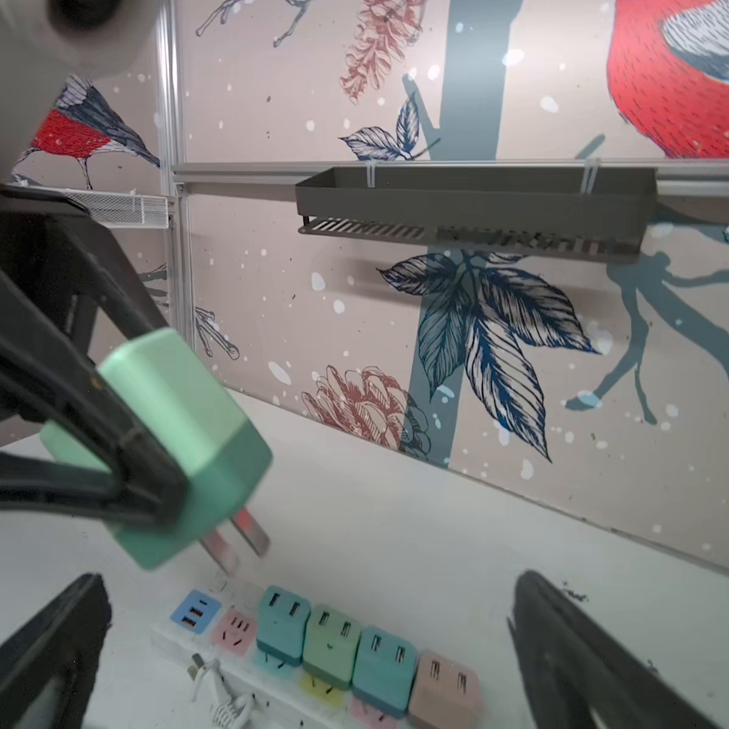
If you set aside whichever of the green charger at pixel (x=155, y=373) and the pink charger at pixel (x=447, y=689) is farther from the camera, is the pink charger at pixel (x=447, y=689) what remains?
no
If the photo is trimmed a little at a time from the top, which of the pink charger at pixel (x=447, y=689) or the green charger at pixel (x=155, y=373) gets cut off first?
the green charger
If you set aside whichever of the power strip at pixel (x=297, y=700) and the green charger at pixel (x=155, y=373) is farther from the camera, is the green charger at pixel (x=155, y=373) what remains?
yes
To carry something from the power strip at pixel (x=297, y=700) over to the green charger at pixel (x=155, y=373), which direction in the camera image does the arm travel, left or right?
left
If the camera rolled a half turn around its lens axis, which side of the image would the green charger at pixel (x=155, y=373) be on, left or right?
right
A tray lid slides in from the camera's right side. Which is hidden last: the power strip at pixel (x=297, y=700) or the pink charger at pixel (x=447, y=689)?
the power strip
